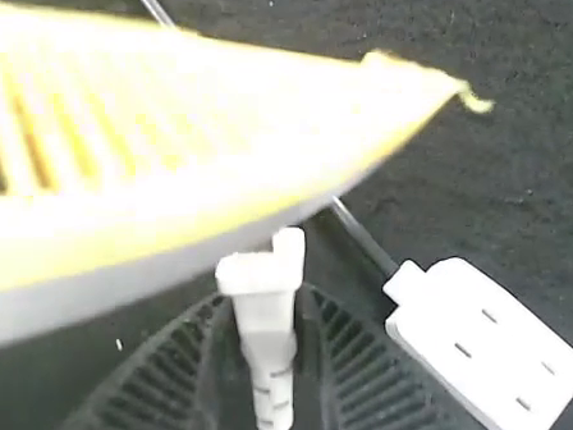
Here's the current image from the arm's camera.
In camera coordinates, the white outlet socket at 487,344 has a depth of 15.1 centimetres.
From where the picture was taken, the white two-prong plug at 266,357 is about 11.9 centimetres away.
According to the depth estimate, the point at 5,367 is 16.4 centimetres from the camera.
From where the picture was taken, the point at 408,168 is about 18.3 centimetres away.
